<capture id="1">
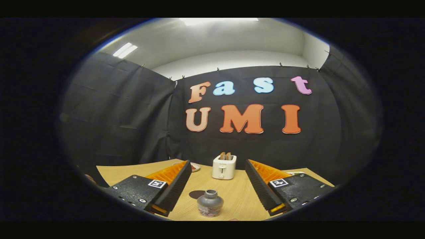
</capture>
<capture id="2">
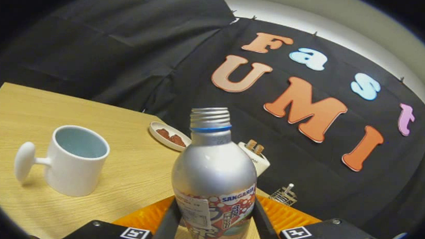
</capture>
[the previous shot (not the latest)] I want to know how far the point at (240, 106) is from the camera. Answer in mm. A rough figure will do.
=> The estimated depth of the point at (240, 106) from the camera is 874 millimetres.
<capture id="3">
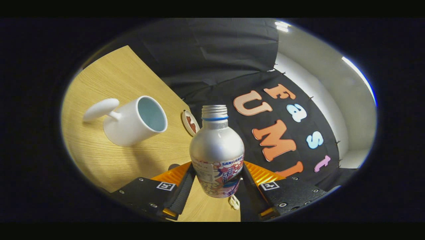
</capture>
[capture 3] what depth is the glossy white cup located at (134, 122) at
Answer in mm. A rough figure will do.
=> Along the camera's viewing axis, the glossy white cup located at (134, 122) is 118 millimetres out.
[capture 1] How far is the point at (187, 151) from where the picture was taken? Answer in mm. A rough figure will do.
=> From the look of it, the point at (187, 151) is 1032 millimetres from the camera.
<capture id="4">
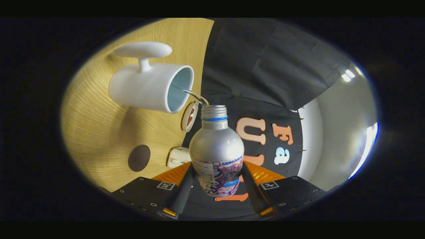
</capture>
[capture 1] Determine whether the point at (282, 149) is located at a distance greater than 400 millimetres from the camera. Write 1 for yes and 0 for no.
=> 1
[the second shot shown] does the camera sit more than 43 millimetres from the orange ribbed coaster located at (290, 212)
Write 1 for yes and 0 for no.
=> 1
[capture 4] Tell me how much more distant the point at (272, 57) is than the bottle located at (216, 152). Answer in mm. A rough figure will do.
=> With the bottle located at (216, 152) set to zero depth, the point at (272, 57) sits at 440 millimetres.
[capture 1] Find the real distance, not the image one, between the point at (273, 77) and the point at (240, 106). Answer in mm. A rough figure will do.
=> The Euclidean distance from the point at (273, 77) to the point at (240, 106) measures 449 millimetres.
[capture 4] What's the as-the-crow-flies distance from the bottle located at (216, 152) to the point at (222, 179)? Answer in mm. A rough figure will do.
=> The segment joining the bottle located at (216, 152) and the point at (222, 179) has a length of 45 millimetres.
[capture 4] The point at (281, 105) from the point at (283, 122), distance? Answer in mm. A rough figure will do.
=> The point at (281, 105) and the point at (283, 122) are 204 millimetres apart.
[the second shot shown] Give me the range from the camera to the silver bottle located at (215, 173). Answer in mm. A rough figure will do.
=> From the lens, the silver bottle located at (215, 173) is about 94 millimetres away.
